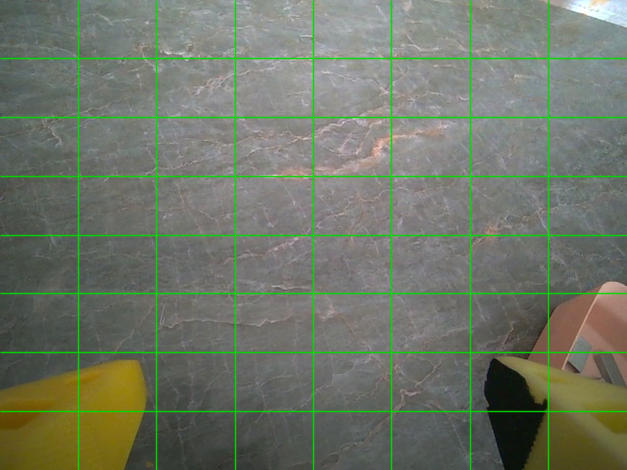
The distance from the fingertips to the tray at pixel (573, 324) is 235 millimeters.
